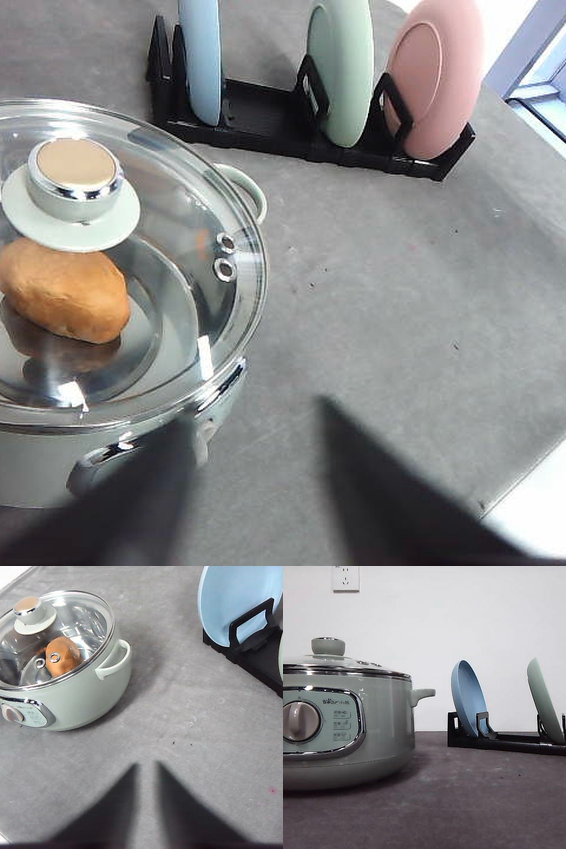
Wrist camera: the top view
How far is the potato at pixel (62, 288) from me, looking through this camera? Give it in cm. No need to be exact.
33 cm

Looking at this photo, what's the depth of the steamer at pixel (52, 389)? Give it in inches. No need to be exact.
14 in

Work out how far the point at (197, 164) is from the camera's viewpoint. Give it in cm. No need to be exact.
40 cm

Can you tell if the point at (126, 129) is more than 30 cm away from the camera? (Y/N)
Y

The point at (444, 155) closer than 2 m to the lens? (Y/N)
Y

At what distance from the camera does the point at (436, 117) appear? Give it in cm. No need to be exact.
65 cm

